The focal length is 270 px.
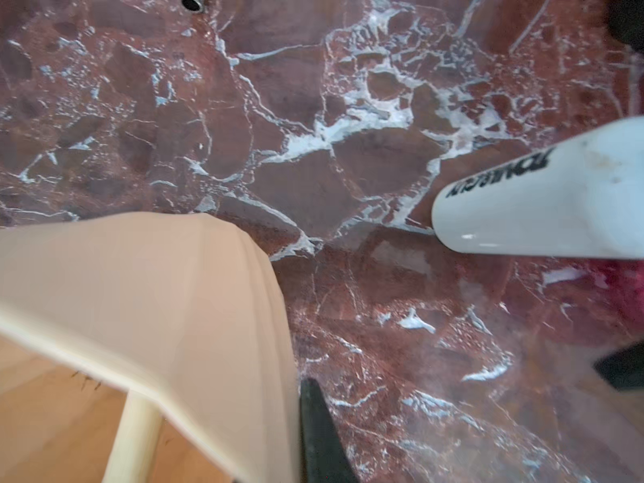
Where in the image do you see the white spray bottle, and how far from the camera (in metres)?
(557, 188), 0.116 metres

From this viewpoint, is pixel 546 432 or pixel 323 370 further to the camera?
pixel 546 432

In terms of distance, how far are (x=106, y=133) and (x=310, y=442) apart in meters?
0.215

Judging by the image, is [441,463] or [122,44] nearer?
[122,44]

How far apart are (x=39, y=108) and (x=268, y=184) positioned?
16.6 cm

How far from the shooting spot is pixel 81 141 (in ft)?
0.558

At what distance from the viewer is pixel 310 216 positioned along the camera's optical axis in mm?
192

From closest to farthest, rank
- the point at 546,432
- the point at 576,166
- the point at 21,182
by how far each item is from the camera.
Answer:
the point at 576,166 < the point at 21,182 < the point at 546,432

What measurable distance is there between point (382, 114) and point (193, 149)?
137mm

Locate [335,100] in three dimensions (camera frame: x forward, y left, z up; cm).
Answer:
(19.6, -0.9, 9.5)

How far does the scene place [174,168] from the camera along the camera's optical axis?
0.587 feet

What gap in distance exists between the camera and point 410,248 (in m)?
0.202

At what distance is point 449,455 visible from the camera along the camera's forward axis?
0.203 meters

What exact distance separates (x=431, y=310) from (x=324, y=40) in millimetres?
197

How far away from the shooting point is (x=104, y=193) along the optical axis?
0.564ft

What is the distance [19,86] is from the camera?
0.165m

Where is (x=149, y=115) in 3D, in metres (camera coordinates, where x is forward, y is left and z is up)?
(0.177, 0.121, 0.083)

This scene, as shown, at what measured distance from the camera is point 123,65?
17.5cm
